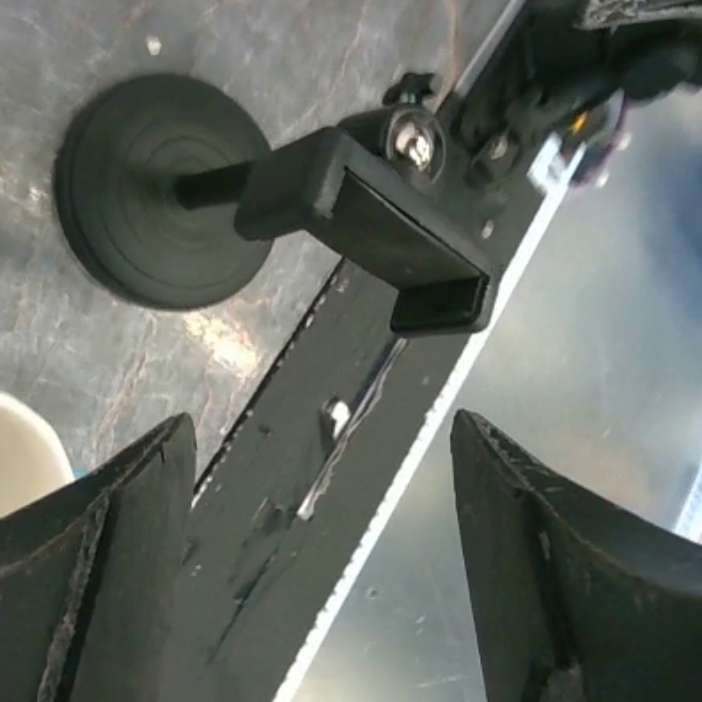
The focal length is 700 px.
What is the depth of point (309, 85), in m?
0.383
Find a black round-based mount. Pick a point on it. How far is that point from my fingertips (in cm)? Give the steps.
Where the fingertips would meet: pixel (323, 424), depth ≈ 14.9 cm
Black round-based mount: pixel (153, 130), depth ≈ 31.8 cm
Forward = object depth − fingertip depth = 31.8 − 14.9 = 16.9 cm
Right of the fingertips ≈ -8.0 cm
Down from the fingertips ≈ -11.4 cm
Distance = √(forward² + right² + down²) = √(16.9² + (-8.0)² + (-11.4)²) = 21.9 cm
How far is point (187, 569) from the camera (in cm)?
36.2
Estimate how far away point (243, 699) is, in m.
0.386
